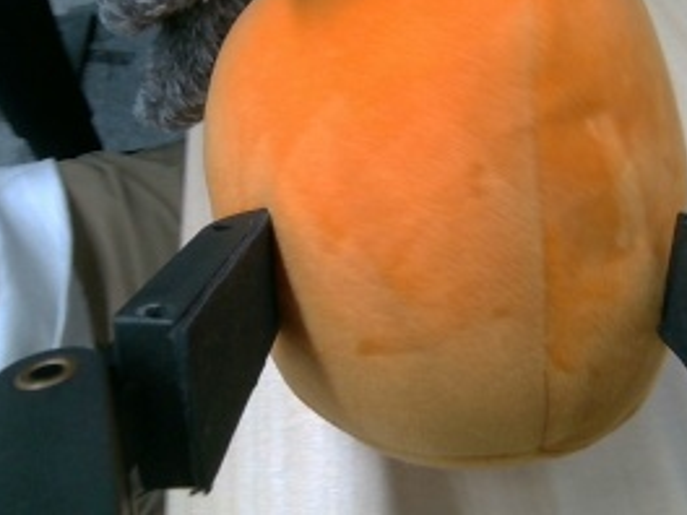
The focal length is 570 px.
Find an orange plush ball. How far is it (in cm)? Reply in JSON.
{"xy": [446, 126], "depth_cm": 7.9}
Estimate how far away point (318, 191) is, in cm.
8.5
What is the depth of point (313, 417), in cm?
16.6
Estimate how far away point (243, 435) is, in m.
0.16
